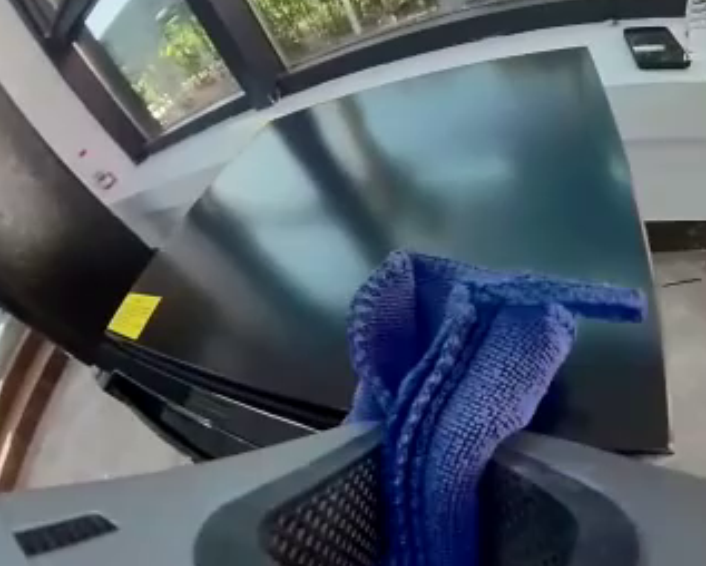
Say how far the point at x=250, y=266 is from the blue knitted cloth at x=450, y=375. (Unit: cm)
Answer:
~19.5 centimeters
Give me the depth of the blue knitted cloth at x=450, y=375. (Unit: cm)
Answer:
~8.8 centimeters
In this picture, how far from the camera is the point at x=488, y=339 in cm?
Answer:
~8.8 centimeters
